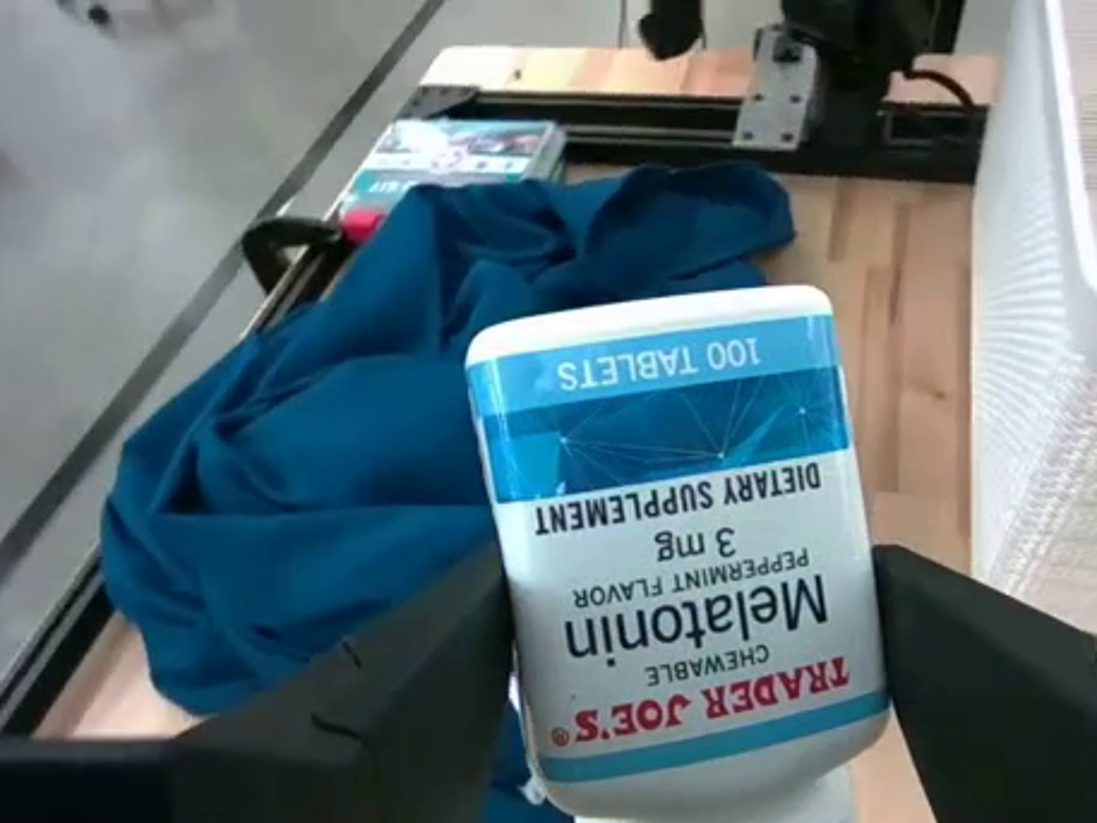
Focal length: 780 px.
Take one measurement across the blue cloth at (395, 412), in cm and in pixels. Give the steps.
Actual span ~ 42.9 cm
Endpoints: (143, 630), (675, 171)
Apparent span = sqrt((675 - 143)**2 + (630 - 171)**2) = 703 px
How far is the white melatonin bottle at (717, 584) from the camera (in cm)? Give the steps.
Actual span ~ 4.5 cm
Endpoints: (516, 617), (869, 560)
Apparent span = sqrt((869 - 516)**2 + (617 - 560)**2) = 358 px
Depth = focal length * actual span / apparent span = 780 * 4.5 / 358 = 9.8 cm
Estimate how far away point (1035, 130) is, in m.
0.302
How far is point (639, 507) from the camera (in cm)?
9.3
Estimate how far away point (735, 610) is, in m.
0.094
